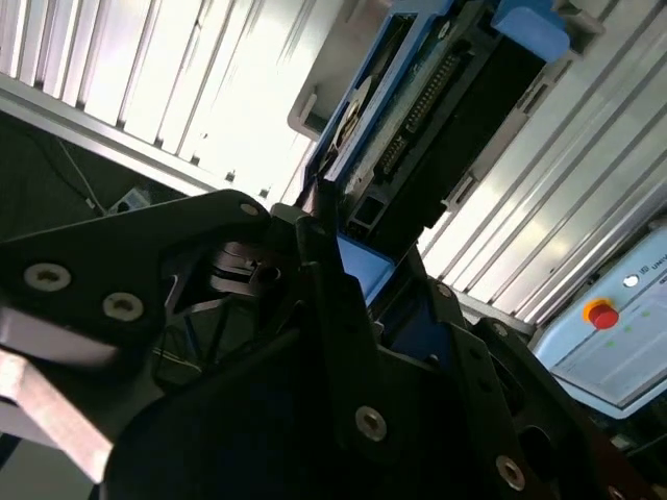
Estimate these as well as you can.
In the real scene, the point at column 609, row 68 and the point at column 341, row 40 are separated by 262 millimeters, point to point.
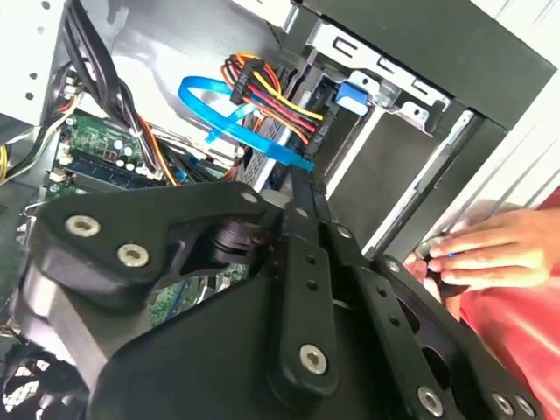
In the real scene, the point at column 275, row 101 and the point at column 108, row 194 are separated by 122 millimeters, point to point.
